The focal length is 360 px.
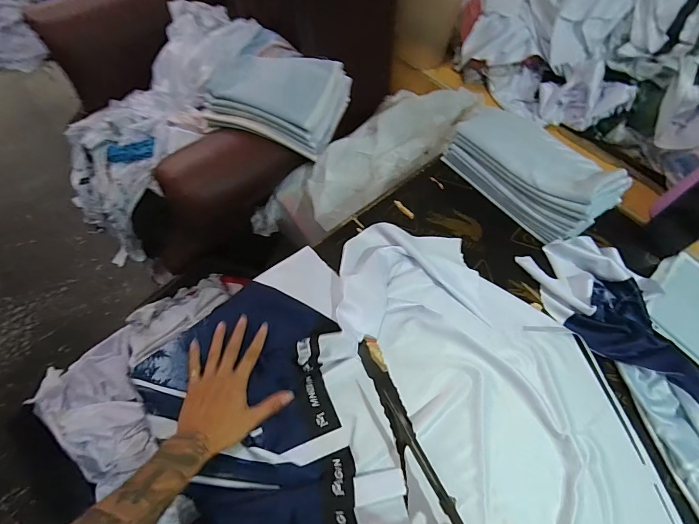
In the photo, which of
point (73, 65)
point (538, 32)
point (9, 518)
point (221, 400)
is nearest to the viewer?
point (221, 400)

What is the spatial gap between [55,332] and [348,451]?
4.160 feet

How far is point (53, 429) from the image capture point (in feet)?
2.791

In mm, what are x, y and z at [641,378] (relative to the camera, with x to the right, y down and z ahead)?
(463, 185, 568)

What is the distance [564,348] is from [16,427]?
1.489 metres

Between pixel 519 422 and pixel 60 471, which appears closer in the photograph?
pixel 519 422

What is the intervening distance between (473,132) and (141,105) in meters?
1.047

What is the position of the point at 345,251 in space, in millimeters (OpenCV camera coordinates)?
(-7, -18, 644)

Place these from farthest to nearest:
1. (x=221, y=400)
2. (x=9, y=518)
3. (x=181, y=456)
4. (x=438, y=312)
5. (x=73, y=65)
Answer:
(x=73, y=65) → (x=9, y=518) → (x=438, y=312) → (x=221, y=400) → (x=181, y=456)

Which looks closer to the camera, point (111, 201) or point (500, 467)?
point (500, 467)

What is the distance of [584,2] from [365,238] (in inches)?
25.22

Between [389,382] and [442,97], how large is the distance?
2.093 feet

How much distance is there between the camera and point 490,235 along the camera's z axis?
0.695m

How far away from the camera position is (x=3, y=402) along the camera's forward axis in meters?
1.156

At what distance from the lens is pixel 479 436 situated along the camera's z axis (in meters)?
0.523

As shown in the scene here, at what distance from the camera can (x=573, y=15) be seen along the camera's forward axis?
715mm

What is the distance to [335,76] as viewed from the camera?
83.1 cm

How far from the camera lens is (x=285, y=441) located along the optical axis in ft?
1.656

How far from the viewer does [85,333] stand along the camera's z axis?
1302 millimetres

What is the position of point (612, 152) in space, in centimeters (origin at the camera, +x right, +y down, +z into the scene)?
(57.9, -24.2, 78.6)

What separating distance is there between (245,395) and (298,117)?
58.1 centimetres

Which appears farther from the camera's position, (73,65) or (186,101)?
(73,65)

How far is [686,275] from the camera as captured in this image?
65.0 cm
